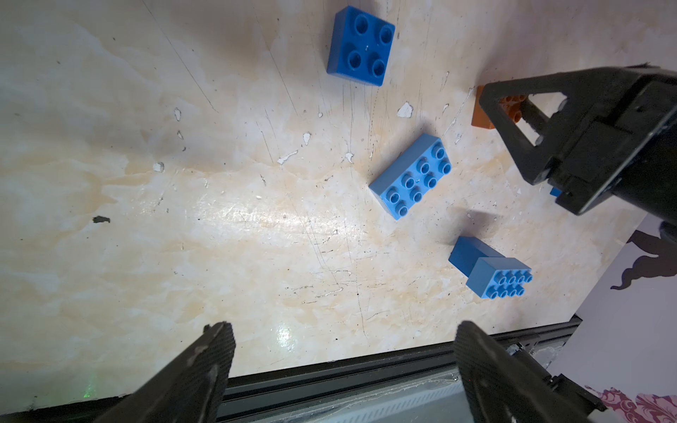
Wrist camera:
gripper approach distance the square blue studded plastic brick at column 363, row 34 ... 92 millimeters
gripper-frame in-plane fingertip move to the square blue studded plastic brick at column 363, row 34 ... 12 millimeters to the right and 107 millimeters up
